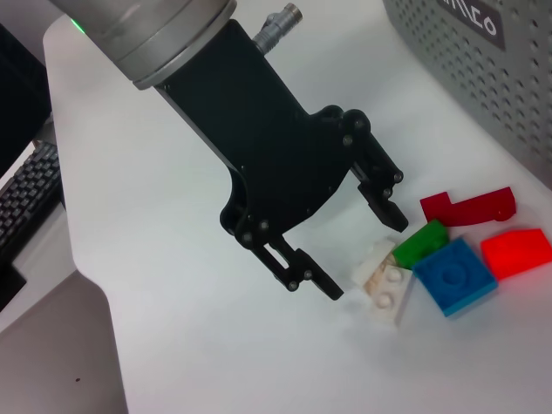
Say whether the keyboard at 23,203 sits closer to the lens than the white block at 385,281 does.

nope

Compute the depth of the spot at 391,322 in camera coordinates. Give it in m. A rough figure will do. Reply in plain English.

From the lens, the spot at 391,322 is about 0.29 metres away.

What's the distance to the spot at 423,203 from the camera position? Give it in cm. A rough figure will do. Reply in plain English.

Looking through the camera, the spot at 423,203 is about 31 centimetres away.

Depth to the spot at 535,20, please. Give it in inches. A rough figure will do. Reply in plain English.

From the viewpoint of this photo, the spot at 535,20 is 8 inches away.

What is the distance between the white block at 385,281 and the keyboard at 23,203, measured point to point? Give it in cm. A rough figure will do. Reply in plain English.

distance from the white block at 385,281 to the keyboard at 23,203 is roughly 69 centimetres

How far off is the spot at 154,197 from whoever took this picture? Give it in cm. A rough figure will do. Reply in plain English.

From the lens, the spot at 154,197 is about 43 centimetres away.

